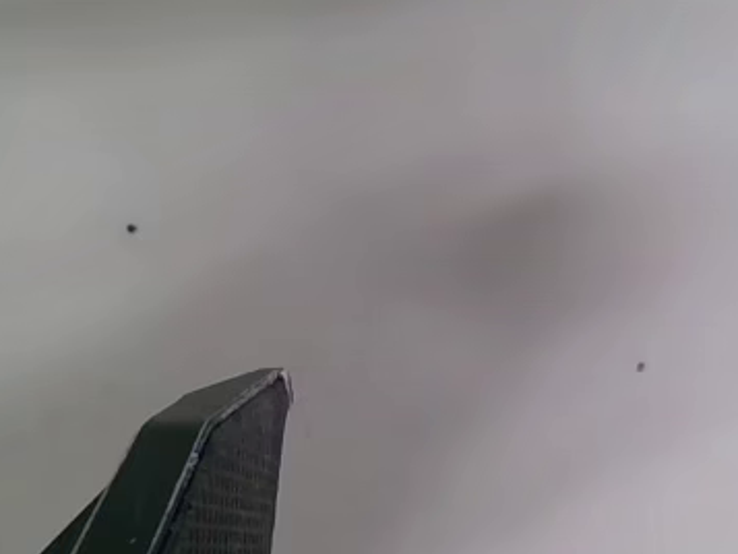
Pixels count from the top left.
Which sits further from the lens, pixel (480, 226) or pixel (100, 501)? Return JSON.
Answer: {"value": "pixel (480, 226)"}
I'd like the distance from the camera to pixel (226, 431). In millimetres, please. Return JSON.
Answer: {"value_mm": 78}
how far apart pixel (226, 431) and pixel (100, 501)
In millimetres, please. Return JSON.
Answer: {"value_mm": 15}
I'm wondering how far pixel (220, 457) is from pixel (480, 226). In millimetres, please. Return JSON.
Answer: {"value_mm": 123}
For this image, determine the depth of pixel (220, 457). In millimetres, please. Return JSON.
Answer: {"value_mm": 76}
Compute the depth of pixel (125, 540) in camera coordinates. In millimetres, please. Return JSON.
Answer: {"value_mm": 63}
